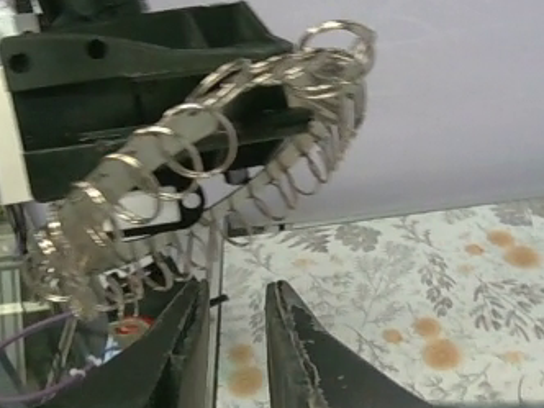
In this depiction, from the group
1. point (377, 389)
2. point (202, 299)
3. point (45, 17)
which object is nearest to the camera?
point (377, 389)

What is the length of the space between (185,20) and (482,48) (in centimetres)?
63.6

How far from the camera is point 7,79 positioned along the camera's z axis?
24.0 centimetres

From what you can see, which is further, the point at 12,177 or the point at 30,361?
the point at 30,361

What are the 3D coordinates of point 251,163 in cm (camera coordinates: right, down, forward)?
(-0.8, -1.5, 23.1)

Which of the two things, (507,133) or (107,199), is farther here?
(507,133)

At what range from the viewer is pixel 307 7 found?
2.553 ft

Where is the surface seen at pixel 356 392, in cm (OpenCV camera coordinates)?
(1.1, 2.4, 8.3)

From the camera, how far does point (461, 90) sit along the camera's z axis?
841 mm

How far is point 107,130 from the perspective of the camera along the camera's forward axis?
26.0cm

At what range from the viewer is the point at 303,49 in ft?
0.662

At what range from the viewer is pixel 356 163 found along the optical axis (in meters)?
0.900

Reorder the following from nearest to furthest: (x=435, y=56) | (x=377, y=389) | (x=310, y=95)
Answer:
1. (x=377, y=389)
2. (x=310, y=95)
3. (x=435, y=56)

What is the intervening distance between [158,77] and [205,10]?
0.051 meters

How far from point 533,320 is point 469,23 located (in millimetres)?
360

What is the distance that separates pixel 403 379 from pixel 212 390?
0.639 feet

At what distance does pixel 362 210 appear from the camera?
942mm

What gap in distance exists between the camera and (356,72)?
0.197 m

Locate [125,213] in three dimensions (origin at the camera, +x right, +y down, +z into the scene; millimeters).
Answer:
(-57, 4, 247)

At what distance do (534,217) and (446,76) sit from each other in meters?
0.209

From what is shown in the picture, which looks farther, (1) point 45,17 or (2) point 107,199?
(1) point 45,17

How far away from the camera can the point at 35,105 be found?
252mm

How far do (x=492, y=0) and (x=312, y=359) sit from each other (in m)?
0.773
